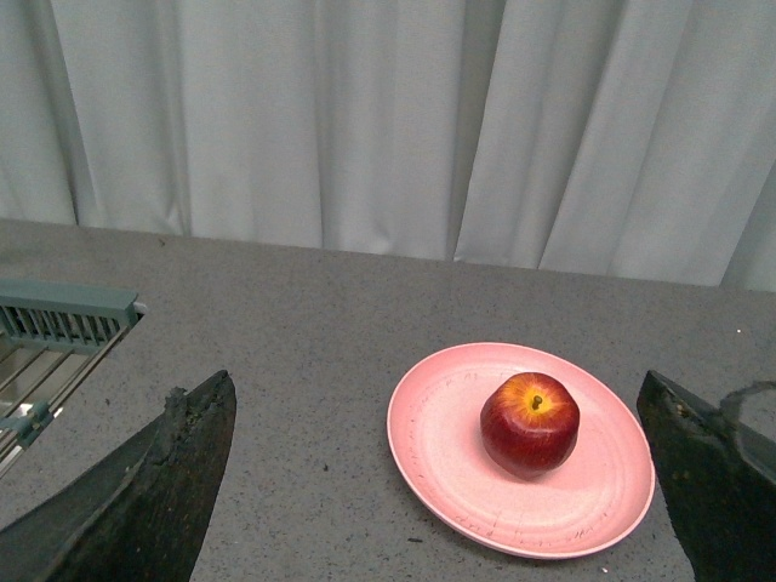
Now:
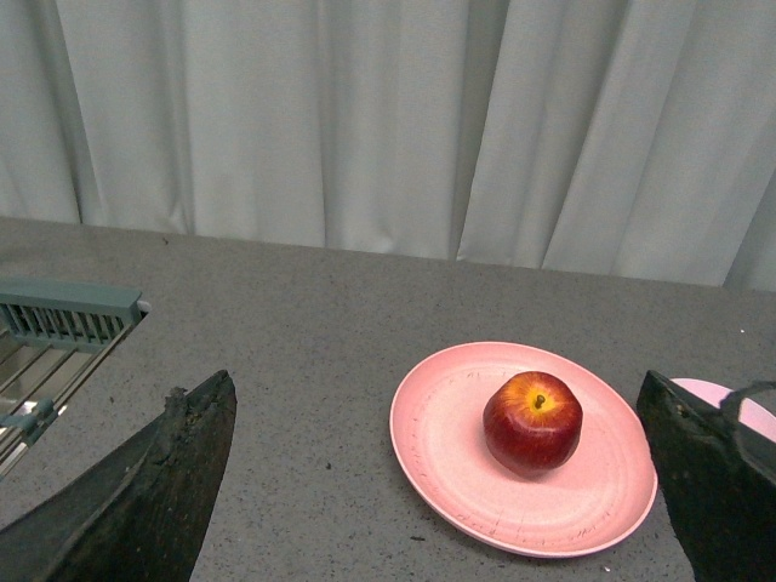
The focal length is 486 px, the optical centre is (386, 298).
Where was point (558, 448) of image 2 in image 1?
[555, 448]
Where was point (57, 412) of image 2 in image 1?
[53, 415]
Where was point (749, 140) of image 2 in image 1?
[746, 140]
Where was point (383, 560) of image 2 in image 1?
[381, 562]
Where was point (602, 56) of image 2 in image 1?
[598, 56]
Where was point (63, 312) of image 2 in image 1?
[59, 314]
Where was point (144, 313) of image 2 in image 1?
[141, 315]
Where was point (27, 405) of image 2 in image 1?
[22, 408]
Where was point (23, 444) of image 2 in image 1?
[19, 447]
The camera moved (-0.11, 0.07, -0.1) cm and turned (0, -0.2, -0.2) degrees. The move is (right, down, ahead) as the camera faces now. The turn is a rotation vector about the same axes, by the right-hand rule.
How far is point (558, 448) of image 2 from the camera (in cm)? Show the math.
In image 1: (555, 448)
Lens distortion: small
Corrected for the turn = (555, 448) rotated by (0, 0.2, 0.2) degrees = (556, 449)
Disparity in x = 556 - 558 = -2 px, too small to triangulate
Depth by eye ~ 37.2 cm
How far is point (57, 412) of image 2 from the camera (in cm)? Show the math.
In image 1: (53, 415)
Lens distortion: small
Corrected for the turn = (53, 415) rotated by (0, 0.2, 0.2) degrees = (55, 414)
Disparity in x = 55 - 57 = -2 px, too small to triangulate
Depth by eye ~ 49.0 cm
